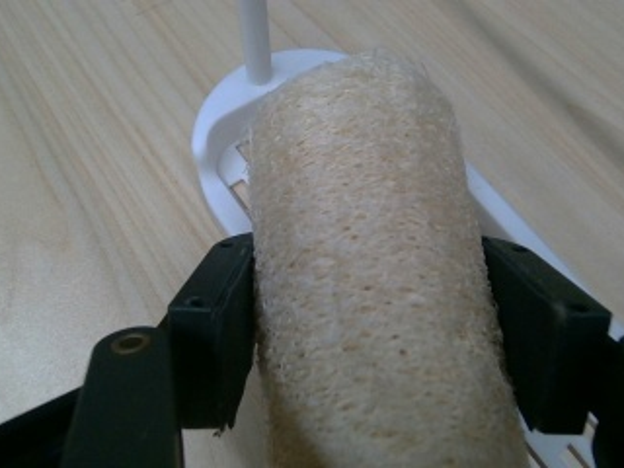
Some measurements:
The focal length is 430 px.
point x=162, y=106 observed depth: 5.6 inches
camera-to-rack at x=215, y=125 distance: 4.8 inches
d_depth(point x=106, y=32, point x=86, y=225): 1.1 inches
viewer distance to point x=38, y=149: 5.3 inches
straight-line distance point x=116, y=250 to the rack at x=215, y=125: 1.8 inches
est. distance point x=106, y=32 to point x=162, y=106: 1.6 inches
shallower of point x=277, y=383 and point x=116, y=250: point x=277, y=383
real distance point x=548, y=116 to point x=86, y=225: 6.2 inches
